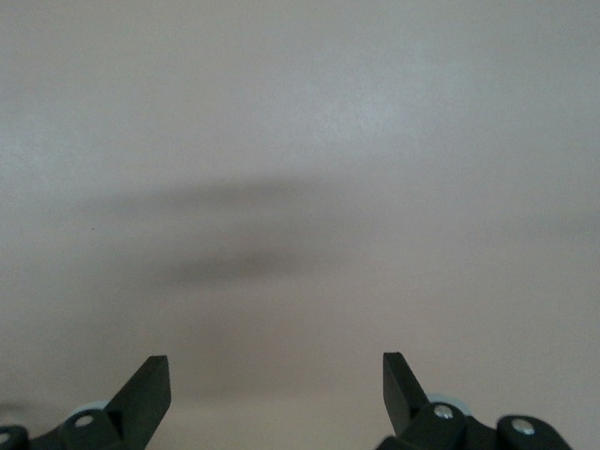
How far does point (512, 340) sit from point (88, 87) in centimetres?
66.6

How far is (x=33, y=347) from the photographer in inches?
20.79

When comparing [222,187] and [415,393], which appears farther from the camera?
[222,187]

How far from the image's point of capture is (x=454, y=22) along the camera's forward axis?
431 mm

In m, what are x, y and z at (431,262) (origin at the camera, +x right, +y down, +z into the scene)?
(0.176, 0.050, 0.493)

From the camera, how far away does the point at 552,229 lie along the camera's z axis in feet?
1.577

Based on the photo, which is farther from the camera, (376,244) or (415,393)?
(376,244)

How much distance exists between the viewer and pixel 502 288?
49.9 cm

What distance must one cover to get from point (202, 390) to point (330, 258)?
0.278 meters

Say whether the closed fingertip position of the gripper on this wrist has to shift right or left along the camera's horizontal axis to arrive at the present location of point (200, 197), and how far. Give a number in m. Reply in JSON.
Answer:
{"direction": "left", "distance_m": 0.125}

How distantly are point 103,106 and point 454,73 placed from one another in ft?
1.449

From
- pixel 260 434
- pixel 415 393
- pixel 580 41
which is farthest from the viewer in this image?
pixel 260 434

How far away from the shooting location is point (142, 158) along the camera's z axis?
0.471 m

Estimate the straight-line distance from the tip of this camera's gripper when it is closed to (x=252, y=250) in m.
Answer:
0.336

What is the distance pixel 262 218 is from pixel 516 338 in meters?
0.398

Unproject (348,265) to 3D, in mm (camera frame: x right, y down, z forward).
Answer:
(63, 54, 496)

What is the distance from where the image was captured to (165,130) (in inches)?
18.25

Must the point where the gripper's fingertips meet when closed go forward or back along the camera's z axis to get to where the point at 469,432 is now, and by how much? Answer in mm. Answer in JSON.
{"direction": "back", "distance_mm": 65}

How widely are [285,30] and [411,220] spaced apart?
286 millimetres

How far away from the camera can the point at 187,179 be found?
18.73 inches

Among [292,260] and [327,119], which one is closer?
[327,119]

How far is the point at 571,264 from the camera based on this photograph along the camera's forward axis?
1.609 ft

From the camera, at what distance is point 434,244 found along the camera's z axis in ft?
1.601

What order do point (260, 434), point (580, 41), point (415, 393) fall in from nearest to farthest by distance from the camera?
point (415, 393) → point (580, 41) → point (260, 434)

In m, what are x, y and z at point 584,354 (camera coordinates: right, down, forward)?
(0.406, 0.185, 0.518)

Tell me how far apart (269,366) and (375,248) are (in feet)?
0.754

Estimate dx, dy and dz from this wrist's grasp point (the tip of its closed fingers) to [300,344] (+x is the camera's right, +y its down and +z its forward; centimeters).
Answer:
(0.8, 11.0, 35.6)
